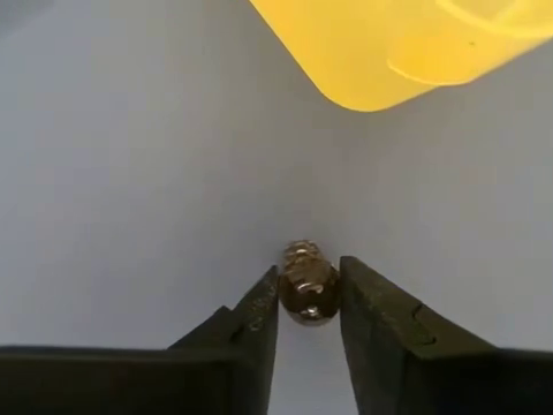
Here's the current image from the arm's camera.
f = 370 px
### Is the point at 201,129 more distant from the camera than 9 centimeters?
yes

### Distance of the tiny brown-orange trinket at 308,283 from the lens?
The camera is 9.8 centimeters from the tiny brown-orange trinket at 308,283.

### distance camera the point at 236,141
About 11.7 centimeters from the camera.

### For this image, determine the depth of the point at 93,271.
10.9 centimeters or so.

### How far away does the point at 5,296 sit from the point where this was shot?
The camera is 10.6 centimeters from the point at 5,296.

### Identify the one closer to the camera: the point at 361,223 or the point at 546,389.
I'd say the point at 546,389.

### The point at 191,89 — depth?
Close to 11.6 centimeters.

